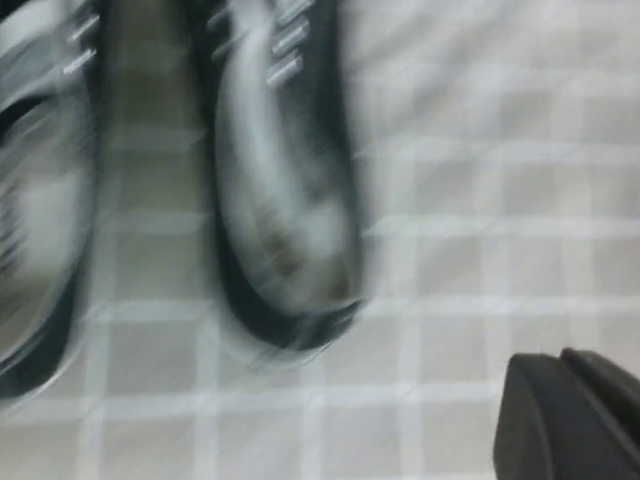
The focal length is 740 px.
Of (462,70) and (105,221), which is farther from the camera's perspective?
(462,70)

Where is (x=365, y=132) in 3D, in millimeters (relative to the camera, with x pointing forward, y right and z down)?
(376, 23, -54)

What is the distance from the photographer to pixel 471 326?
0.37 m

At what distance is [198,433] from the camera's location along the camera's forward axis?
32.0cm

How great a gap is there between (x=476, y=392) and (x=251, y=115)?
0.17m

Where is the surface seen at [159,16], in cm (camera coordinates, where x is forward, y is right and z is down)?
(35.7, -7.8, -10.9)

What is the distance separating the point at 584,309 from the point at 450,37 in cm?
15.6

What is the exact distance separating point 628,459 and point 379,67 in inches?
12.40

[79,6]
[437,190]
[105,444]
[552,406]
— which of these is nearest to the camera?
[552,406]

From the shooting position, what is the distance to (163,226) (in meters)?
0.34

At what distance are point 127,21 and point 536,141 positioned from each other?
218 millimetres

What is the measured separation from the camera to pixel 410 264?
36.7cm

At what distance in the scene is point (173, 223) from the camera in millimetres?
339

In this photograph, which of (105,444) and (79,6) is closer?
(79,6)

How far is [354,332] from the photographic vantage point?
0.35m

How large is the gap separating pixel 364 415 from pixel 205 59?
0.564ft

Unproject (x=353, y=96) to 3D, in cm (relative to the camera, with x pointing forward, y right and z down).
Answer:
(37.8, 1.7, -7.3)

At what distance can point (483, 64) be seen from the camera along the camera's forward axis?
0.40 meters

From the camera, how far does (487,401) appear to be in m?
0.36

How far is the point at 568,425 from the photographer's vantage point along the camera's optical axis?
0.321 ft

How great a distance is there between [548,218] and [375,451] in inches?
5.93

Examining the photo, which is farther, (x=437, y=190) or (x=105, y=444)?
(x=437, y=190)

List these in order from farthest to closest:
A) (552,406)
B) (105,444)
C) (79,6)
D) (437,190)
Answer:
(437,190), (105,444), (79,6), (552,406)
